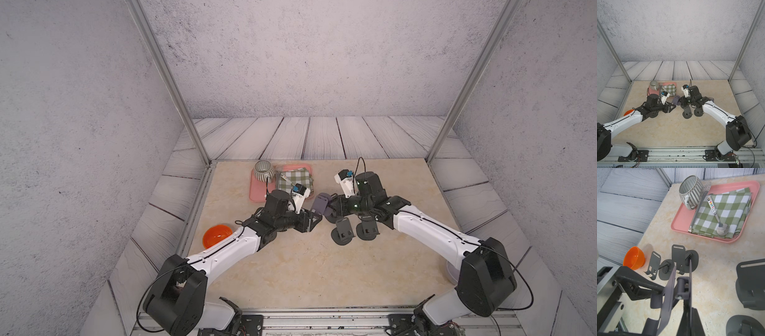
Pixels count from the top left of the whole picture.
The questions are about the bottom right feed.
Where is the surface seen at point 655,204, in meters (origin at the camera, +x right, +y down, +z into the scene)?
(-0.162, -0.284, 0.649)

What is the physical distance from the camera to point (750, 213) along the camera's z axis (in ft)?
0.91

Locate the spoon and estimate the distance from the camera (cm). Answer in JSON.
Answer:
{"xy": [712, 206], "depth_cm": 33.6}

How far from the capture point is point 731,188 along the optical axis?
349mm

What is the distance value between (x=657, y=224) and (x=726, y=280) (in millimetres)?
448

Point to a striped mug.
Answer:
(689, 190)

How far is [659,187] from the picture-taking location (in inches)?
24.65

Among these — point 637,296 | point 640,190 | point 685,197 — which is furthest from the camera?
point 640,190

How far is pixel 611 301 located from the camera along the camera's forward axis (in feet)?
0.46

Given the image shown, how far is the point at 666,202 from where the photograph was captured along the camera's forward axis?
1.892 ft

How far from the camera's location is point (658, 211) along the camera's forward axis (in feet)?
1.95

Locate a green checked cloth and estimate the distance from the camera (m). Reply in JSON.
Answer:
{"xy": [726, 211], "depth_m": 0.312}

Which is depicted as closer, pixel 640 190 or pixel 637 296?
pixel 637 296

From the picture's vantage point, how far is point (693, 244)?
35.2 centimetres

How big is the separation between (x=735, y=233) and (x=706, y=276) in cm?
14.8

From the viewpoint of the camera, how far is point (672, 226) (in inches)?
17.93

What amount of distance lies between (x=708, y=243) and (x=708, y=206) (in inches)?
5.39

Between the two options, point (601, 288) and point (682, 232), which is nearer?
point (601, 288)

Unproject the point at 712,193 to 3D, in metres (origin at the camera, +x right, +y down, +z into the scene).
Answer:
(0.133, -0.221, 0.385)

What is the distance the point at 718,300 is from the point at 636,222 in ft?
2.00

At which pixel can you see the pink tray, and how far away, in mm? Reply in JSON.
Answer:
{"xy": [679, 226], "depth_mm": 433}

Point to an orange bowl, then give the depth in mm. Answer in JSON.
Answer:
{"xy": [633, 257], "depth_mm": 501}
